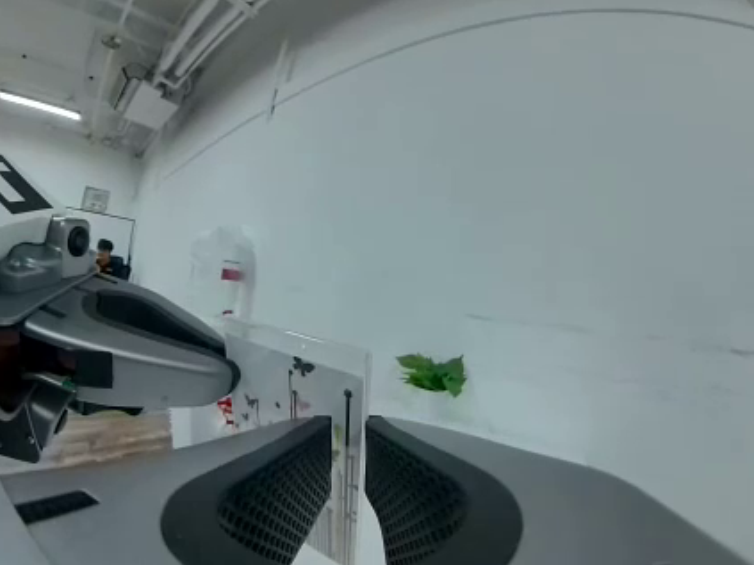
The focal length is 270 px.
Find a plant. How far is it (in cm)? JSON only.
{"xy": [430, 375], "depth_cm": 67.7}
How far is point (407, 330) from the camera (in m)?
0.82
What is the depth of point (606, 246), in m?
0.52
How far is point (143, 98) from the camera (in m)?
2.12
